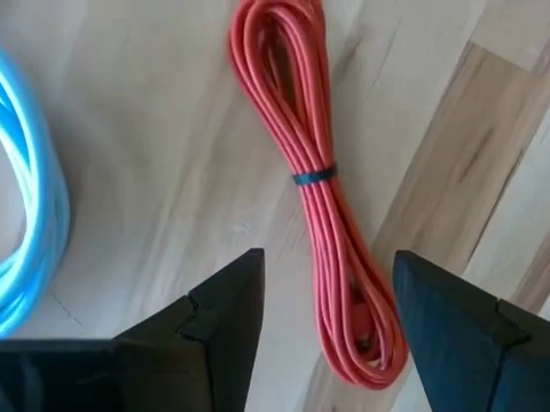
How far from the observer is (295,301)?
0.160 meters

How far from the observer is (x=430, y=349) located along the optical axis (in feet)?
0.262

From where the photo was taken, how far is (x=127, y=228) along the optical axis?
152 millimetres

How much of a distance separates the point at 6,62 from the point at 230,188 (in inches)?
3.17

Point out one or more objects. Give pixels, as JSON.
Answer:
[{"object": "light blue cable", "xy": [41, 183]}]

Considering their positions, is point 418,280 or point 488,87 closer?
point 418,280

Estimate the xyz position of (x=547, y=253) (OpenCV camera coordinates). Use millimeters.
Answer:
(122, 21, 157)

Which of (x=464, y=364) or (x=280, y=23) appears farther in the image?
(x=280, y=23)

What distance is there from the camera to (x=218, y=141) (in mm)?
145

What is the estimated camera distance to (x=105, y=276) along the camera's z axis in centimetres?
15.6

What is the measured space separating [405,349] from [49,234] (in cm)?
14.2

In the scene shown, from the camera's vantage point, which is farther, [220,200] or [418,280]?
[220,200]

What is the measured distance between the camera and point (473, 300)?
0.235 ft

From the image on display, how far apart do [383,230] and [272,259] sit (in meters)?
0.048

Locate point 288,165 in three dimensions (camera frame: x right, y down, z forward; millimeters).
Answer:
(6, -16, 147)

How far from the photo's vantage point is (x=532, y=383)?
0.165 ft

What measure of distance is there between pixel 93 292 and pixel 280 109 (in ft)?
0.352

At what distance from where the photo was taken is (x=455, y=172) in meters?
0.149
